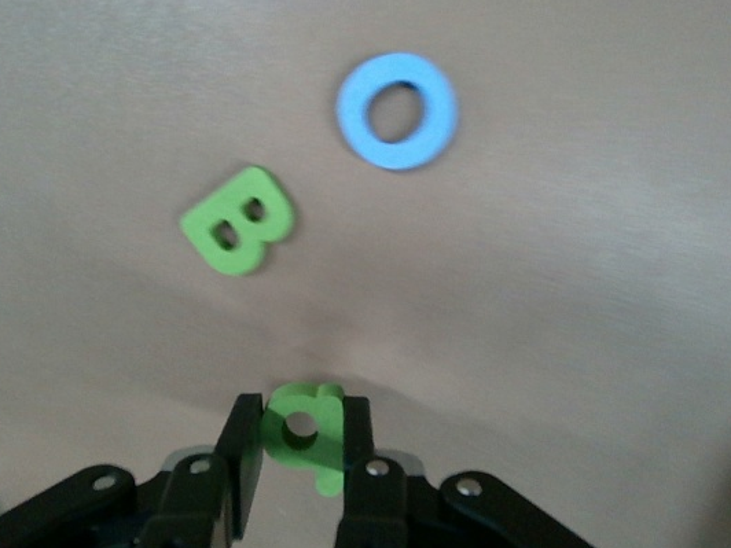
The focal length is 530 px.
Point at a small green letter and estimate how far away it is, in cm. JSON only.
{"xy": [246, 214], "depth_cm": 16.3}
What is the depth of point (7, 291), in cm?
17.4
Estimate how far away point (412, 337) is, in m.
0.173
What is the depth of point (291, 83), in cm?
16.0
